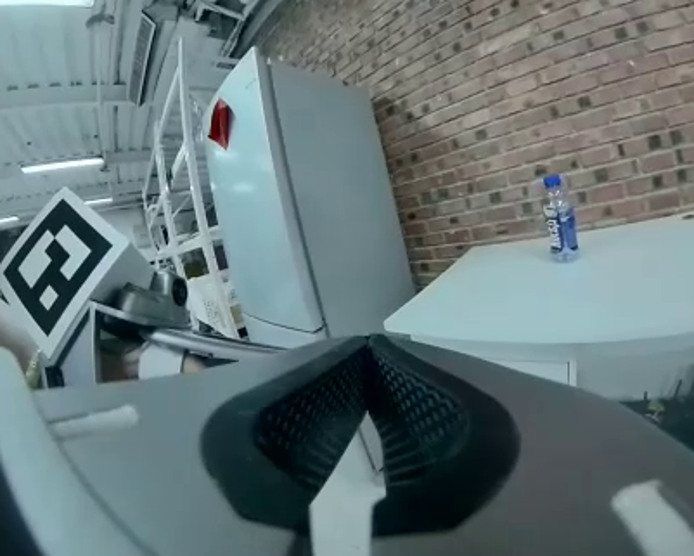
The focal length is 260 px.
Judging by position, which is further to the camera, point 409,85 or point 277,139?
point 409,85

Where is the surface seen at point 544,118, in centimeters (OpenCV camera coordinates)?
(63.3, -47.5, 60.1)

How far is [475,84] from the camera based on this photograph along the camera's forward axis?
698mm

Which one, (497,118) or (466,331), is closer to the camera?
(466,331)

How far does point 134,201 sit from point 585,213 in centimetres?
759.0

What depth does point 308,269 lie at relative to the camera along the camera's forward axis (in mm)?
740

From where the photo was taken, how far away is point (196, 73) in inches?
38.66

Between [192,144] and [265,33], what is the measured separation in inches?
48.83

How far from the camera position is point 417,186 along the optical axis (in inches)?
39.78

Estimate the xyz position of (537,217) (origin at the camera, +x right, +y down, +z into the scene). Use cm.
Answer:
(63.7, -17.4, 74.1)

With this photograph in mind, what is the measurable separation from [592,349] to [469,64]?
0.946 meters

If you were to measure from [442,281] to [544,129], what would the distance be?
23.67 inches

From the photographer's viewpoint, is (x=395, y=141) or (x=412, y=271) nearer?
(x=395, y=141)

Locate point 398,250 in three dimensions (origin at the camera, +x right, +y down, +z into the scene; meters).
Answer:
(0.210, -0.109, 1.057)

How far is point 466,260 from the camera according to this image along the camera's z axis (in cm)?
80.4

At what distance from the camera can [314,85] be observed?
729 mm

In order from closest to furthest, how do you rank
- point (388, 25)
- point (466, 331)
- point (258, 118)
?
point (466, 331) < point (258, 118) < point (388, 25)

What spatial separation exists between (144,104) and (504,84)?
129.07 inches

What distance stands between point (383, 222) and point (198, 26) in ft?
6.438

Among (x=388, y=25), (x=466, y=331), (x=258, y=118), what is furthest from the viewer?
(x=388, y=25)

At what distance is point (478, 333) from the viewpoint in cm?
40.5

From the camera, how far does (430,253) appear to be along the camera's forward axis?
1.085 metres

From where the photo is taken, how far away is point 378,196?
3.172 feet
